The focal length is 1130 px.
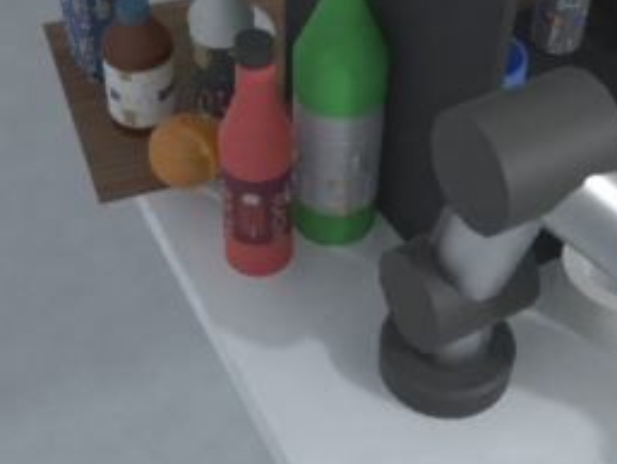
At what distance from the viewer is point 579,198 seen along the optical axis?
0.669 metres

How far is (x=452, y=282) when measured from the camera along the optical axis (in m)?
0.785

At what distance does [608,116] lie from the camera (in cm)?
66.2

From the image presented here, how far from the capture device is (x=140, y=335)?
207.2 centimetres

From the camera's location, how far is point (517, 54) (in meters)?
1.055

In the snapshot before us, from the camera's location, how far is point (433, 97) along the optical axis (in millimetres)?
863

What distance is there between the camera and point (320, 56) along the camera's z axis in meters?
0.861

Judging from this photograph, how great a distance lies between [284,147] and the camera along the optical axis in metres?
0.881
